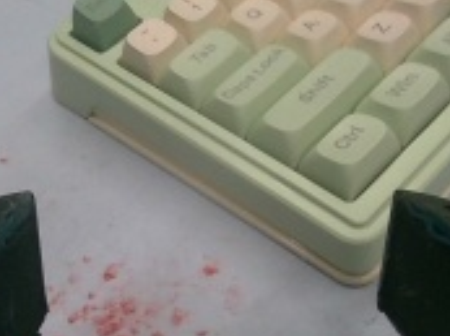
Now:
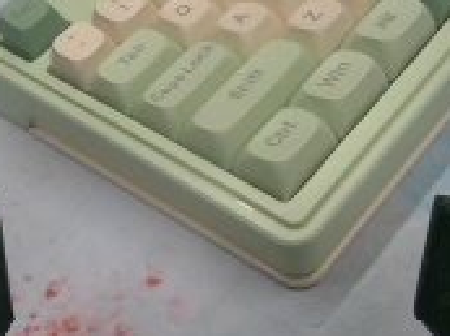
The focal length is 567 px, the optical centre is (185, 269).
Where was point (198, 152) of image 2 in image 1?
[266, 150]
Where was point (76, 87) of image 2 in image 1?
[145, 79]
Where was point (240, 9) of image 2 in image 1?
[310, 16]
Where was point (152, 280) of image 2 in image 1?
[209, 269]
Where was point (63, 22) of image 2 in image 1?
[135, 17]
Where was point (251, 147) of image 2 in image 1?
[319, 148]
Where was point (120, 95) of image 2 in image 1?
[191, 90]
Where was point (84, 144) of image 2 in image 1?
[147, 136]
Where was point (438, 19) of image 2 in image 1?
out of view
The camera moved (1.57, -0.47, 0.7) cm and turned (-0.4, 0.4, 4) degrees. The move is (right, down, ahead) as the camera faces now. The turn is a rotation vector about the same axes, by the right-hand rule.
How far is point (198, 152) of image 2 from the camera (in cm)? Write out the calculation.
Match in image 1: (266, 150)
Lens distortion: small
With the camera's turn undone = (266, 150) rotated by (0.4, -0.4, -4) degrees = (253, 141)
Disparity in x = 253 − 198 = 55 px
Pixels from centre = 253 − 185 = 68 px
Depth = (focal length × move right − pixels from centre × move ahead) / disparity = (567 × 1.57 − 68 × 0.7) / 55 = (890.19 − 47.6) / 55 = 842.59 / 55 = 15.3 cm
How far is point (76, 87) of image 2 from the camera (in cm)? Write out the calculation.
Match in image 1: (145, 79)
Lens distortion: small
With the camera's turn undone = (145, 79) rotated by (0.4, -0.4, -4) degrees = (128, 78)
Disparity in x = 128 − 76 = 52 px
Pixels from centre = 128 − 185 = -57 px
Depth = (focal length × move right − pixels from centre × move ahead) / disparity = (567 × 1.57 − (-57) × 0.7) / 52 = (890.19 − (-39.9)) / 52 = 930.09 / 52 = 17.9 cm
